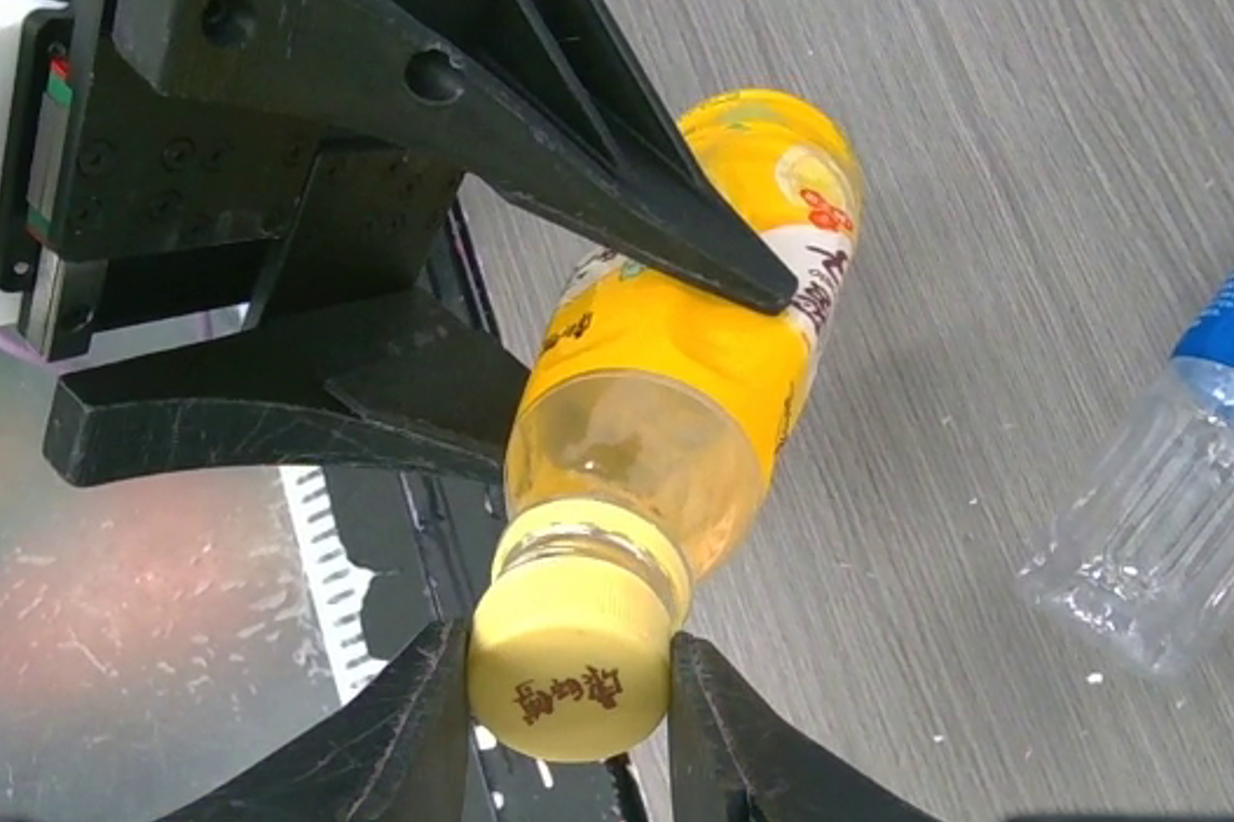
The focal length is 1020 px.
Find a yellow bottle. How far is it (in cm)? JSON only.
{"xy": [668, 382], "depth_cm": 17.5}
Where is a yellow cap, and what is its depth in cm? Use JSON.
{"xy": [572, 617], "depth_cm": 13.4}
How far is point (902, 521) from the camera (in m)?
0.413
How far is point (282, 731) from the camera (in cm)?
51.8
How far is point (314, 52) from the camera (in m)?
0.147
